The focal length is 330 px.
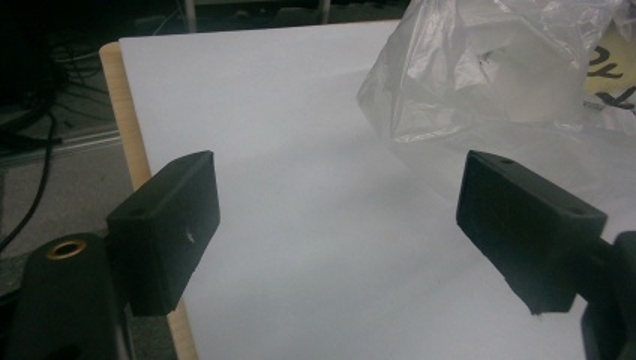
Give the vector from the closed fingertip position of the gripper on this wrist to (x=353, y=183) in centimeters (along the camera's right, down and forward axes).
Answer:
(2.0, -0.3, 15.5)

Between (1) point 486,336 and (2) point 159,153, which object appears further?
(2) point 159,153

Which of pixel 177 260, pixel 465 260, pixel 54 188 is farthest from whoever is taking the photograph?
pixel 54 188

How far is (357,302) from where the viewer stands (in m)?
0.20

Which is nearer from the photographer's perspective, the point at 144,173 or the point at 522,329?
the point at 522,329

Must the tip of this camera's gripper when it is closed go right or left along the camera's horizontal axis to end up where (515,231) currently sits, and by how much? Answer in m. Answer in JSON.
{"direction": "right", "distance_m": 0.041}

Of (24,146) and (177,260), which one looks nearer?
(177,260)

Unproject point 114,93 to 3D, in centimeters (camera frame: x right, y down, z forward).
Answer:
(-20.4, -8.7, 32.6)

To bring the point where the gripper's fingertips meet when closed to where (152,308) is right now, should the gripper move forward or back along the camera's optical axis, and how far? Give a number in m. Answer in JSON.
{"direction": "back", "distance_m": 0.038}

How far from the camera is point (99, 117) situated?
1.29 meters

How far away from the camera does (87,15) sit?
1552mm

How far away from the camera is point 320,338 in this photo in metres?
0.18

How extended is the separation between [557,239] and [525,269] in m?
0.01

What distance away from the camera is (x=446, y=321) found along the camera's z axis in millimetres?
195

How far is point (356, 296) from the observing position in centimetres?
19.9

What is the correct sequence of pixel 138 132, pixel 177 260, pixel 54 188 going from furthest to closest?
pixel 54 188 → pixel 138 132 → pixel 177 260

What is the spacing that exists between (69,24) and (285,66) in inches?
68.33

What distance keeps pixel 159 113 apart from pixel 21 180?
1.15 meters

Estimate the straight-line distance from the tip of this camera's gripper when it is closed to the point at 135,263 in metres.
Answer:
0.07

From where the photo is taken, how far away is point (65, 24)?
1536mm

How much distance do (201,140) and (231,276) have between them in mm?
132

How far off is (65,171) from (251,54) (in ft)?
3.56

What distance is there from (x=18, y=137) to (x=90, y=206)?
43.1 centimetres

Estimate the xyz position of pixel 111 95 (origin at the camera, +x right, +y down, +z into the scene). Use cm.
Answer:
(-20.7, -8.5, 32.7)

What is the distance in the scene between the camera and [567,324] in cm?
20.6

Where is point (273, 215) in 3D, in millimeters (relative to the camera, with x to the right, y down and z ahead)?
(-31, 26, 233)

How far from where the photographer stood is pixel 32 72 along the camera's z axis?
1183 mm
